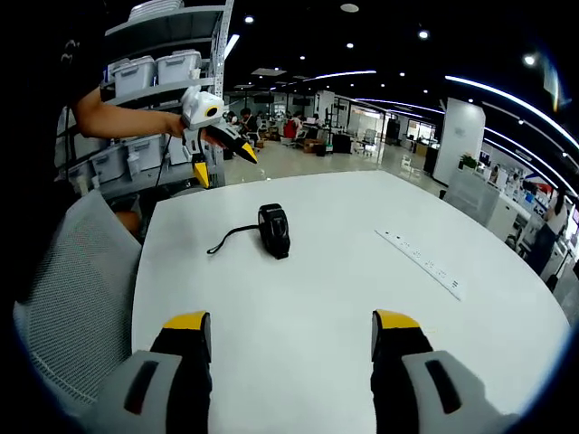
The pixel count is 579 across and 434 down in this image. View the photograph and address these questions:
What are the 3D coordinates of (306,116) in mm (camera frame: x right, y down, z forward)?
(437, -3657, 5720)

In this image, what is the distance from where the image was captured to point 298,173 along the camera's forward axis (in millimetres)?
3176

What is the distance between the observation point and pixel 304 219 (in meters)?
0.51

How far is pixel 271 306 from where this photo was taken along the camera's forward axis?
0.28m

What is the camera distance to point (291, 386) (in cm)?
17.0

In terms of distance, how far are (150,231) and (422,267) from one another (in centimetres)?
68.7

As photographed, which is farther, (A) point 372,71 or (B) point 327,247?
(A) point 372,71

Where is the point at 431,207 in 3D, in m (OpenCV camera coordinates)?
(0.597, -0.072, 0.664)

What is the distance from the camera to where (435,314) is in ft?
0.82

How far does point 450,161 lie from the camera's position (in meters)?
3.76

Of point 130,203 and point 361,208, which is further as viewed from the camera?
point 130,203

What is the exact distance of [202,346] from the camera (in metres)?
0.06

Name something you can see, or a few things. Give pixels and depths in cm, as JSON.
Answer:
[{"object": "tape measure", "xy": [273, 231], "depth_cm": 35.6}]

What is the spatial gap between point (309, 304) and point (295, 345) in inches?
3.04

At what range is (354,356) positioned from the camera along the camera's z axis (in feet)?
0.68

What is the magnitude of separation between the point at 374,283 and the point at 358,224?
210 mm

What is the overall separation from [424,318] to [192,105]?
0.56m

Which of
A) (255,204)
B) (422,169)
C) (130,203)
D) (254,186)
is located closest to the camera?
(255,204)
